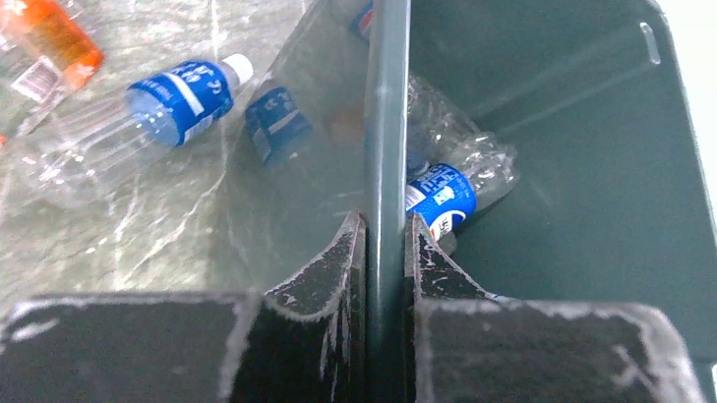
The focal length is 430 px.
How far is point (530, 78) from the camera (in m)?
0.391
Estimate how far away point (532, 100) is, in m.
0.400
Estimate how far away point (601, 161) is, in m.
0.342
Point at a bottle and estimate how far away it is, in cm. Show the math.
Location: (92, 147)
Endpoints: (118, 95), (152, 162)
Apparent size = √((152 - 118)² + (162 - 95)²) = 75 px
Actual size ≈ 6.8 cm
Distance from the camera = focal length × actual size / apparent size = 430 × 6.8 / 75 = 39.0 cm
